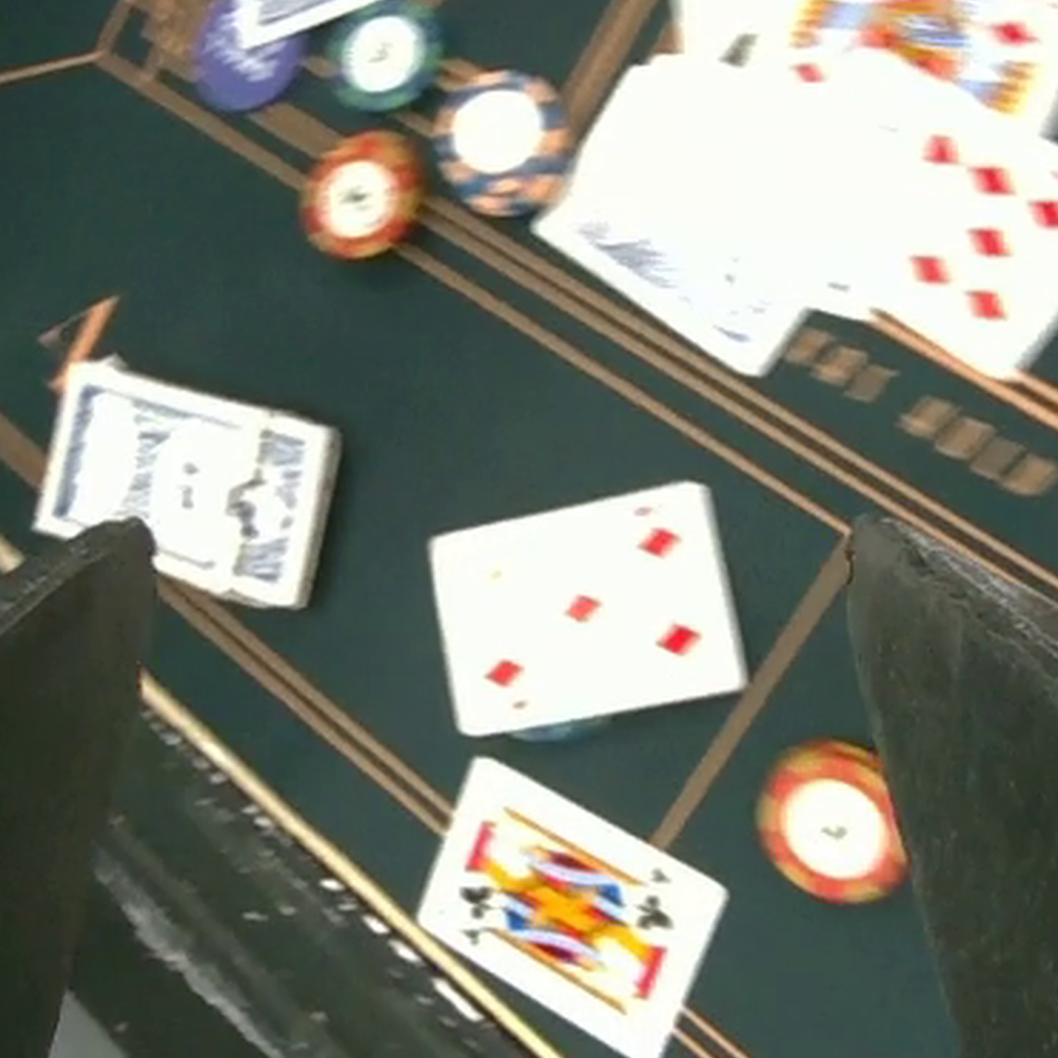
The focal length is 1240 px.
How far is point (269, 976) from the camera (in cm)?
43.4
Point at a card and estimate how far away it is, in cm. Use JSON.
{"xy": [557, 899], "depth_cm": 39.3}
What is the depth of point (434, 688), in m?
0.416
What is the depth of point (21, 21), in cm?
51.3
